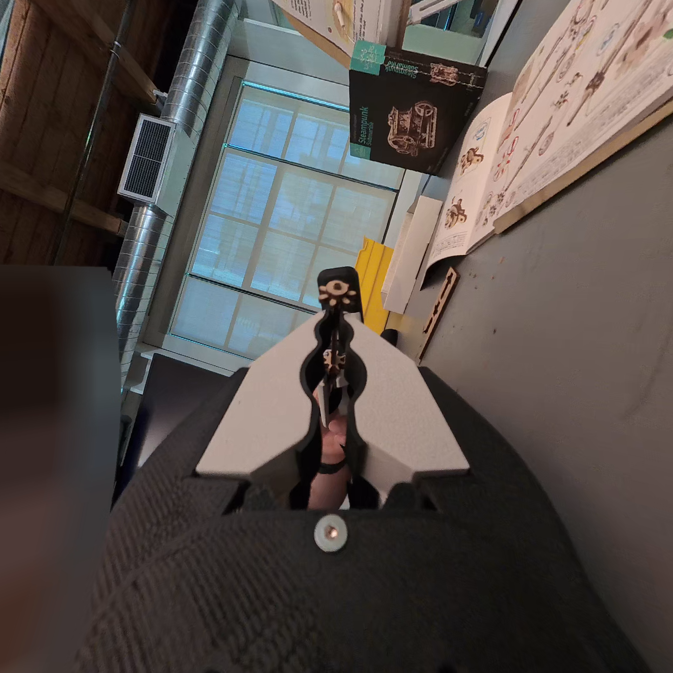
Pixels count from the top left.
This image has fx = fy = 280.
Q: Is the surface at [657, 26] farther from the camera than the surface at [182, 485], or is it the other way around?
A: The surface at [657, 26]
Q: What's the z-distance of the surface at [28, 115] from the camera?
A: Around 2.01 m
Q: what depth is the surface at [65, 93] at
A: Around 2.18 m
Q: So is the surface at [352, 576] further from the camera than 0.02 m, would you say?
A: Yes
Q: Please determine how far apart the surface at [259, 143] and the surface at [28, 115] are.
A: Around 1.87 m
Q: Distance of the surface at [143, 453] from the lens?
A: Around 1.61 m
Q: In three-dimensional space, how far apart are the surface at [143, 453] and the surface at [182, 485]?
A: Around 1.99 m
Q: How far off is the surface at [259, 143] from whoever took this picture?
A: Around 3.19 m
